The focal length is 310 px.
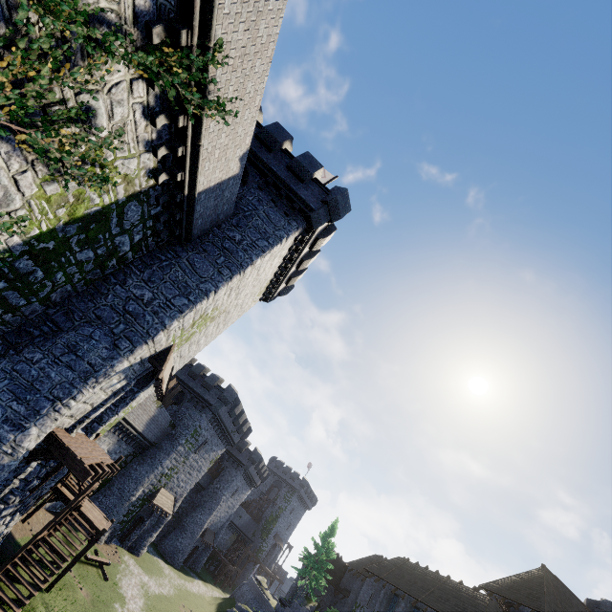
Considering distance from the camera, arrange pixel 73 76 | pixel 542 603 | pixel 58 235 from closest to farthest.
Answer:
1. pixel 73 76
2. pixel 58 235
3. pixel 542 603

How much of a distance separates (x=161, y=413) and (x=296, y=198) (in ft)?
75.6

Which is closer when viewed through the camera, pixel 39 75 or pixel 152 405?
pixel 39 75

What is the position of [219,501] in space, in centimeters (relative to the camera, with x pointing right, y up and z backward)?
(-1285, -2904, -4544)

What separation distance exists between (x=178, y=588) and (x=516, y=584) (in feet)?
120

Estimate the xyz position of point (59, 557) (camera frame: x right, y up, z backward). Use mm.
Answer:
(-12158, -12394, -15109)

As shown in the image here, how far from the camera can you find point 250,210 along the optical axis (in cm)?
1570

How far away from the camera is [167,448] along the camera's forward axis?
31.1 meters

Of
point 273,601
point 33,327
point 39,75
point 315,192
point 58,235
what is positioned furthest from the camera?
point 273,601

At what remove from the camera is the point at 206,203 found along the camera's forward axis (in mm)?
12250

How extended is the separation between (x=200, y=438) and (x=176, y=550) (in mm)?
19644

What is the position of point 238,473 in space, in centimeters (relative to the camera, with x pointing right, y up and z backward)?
(-1052, -2619, -4775)

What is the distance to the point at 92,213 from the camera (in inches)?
350

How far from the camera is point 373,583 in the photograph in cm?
3316

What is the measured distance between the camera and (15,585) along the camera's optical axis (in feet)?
46.7

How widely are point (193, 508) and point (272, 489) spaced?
31.2 metres

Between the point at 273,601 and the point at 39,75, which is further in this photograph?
the point at 273,601

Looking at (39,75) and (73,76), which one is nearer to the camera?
(39,75)

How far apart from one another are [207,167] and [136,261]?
494 cm

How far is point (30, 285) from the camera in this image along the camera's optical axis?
913cm

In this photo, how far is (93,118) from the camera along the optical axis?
22.5 feet

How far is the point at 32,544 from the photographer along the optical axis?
48.1ft

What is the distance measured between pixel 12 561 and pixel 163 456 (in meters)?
18.4
